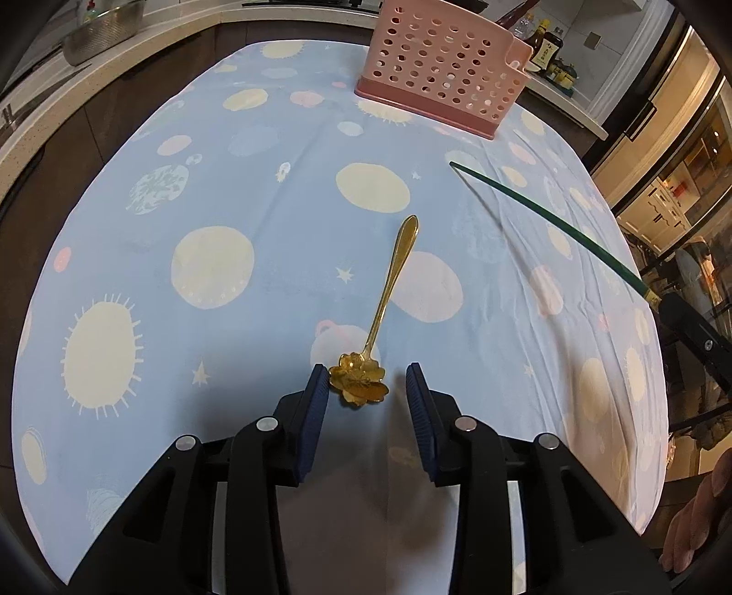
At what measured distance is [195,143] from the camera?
17.4 centimetres

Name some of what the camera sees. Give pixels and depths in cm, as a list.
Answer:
- blue tablecloth [229,192]: 15.9 cm
- gold spoon [358,379]: 12.5 cm

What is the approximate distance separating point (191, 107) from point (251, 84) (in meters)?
0.078

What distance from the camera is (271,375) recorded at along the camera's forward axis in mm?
121

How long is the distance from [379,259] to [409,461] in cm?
11.1

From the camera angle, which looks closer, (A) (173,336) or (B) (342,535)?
(B) (342,535)

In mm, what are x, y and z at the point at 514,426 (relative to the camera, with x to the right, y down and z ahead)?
(86, 75, 136)

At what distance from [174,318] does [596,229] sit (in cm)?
45.5

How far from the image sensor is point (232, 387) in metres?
0.113

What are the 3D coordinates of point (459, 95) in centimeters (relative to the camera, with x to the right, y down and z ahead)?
(10.5, -22.9, 24.9)

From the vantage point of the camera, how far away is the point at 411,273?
0.540 feet

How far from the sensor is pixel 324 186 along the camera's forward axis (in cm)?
17.9

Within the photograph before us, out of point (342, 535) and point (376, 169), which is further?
point (376, 169)

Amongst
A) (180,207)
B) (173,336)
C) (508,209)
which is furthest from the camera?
(508,209)

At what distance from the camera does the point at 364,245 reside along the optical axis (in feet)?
0.541

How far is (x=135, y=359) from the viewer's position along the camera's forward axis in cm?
10.3

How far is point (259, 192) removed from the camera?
0.164 metres

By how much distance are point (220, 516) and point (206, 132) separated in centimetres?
26.7
